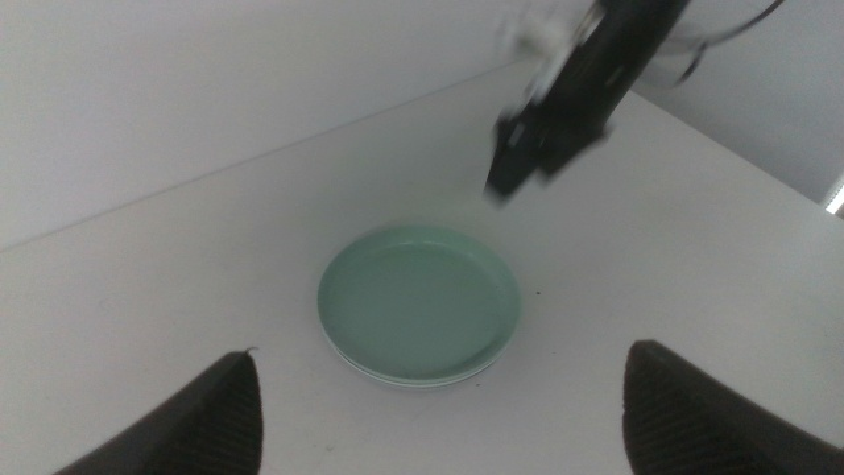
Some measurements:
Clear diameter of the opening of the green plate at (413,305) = 0.174 metres
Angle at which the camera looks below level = 46°
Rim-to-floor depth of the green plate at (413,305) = 0.013 metres
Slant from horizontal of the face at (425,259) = 2°
